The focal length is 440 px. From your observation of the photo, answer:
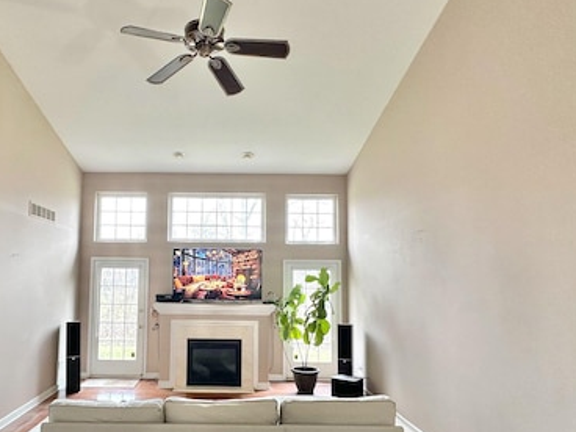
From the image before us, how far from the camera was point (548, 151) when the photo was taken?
9.72ft

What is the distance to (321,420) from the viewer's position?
3.03m

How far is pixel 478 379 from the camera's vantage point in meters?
3.58

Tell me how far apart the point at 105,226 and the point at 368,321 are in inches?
187

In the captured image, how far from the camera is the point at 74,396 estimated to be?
5.68 meters

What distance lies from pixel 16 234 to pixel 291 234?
181 inches

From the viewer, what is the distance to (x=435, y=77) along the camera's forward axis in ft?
15.1

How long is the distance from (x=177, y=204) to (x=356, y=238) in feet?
10.4

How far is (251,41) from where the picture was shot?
3.24 meters

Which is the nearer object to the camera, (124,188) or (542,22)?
(542,22)

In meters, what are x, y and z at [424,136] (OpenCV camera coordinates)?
(1.32, -0.77, 4.80)

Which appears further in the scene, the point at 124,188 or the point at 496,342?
the point at 124,188

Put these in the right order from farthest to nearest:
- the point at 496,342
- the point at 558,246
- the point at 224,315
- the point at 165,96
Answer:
the point at 224,315 → the point at 165,96 → the point at 496,342 → the point at 558,246

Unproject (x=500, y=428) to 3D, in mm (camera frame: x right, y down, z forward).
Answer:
(1475, 1528, 3289)

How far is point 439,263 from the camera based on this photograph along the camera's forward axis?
4344mm

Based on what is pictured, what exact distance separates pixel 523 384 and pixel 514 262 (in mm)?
803

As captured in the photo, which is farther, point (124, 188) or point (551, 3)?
point (124, 188)

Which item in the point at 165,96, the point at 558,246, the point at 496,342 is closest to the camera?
the point at 558,246

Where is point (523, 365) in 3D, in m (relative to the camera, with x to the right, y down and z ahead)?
(1.50, 1.00, 3.08)

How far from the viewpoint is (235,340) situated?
6799mm

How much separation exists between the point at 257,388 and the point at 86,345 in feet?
9.86

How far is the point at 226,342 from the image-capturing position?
6785mm

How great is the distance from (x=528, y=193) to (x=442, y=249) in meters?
1.26
